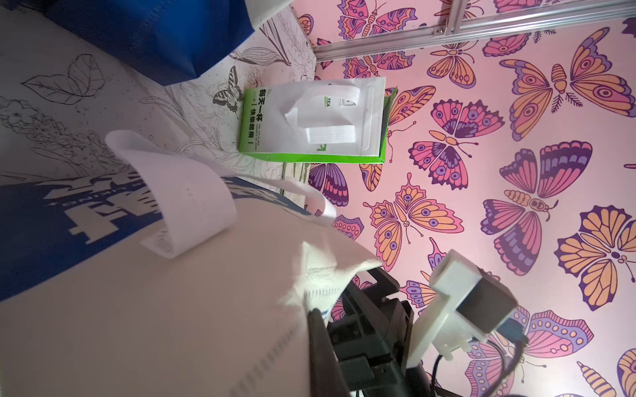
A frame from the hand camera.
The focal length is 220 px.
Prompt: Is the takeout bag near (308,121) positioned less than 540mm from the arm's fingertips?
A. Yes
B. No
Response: A

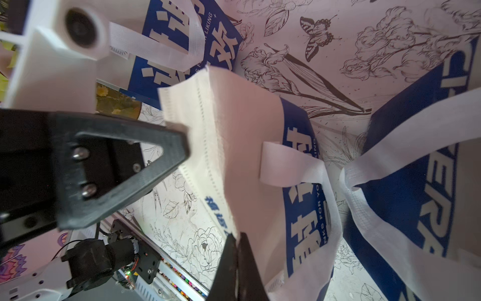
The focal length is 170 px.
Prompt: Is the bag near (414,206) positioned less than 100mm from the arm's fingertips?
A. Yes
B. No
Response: B

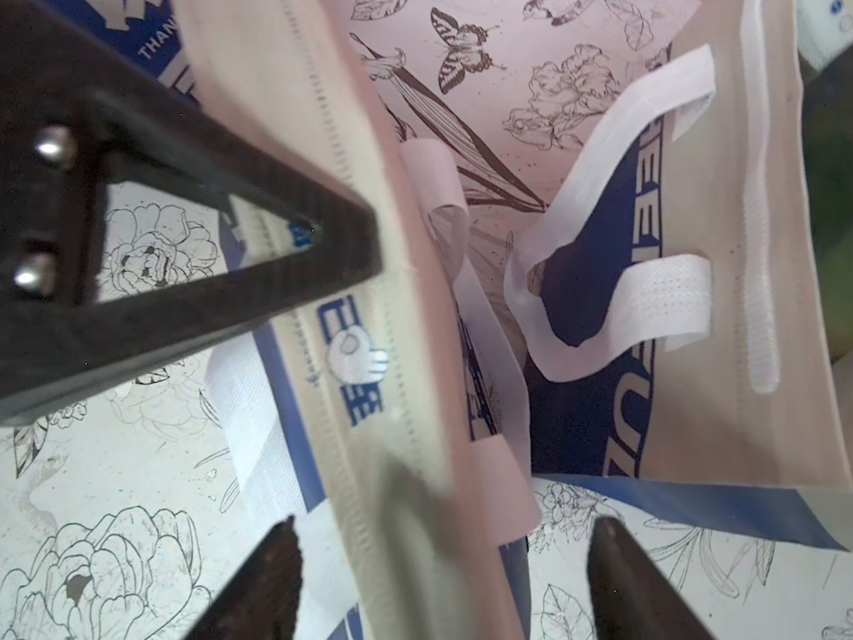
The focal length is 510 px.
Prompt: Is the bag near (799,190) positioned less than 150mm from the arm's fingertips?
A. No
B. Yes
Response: B

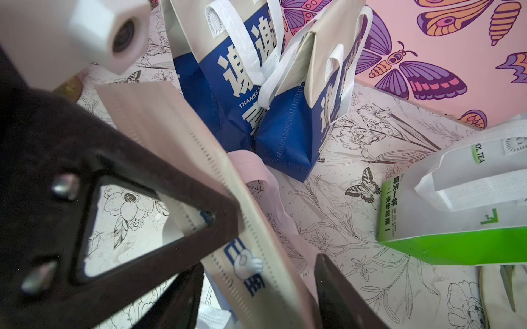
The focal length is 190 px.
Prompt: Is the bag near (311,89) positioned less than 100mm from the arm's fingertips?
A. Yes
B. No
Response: B

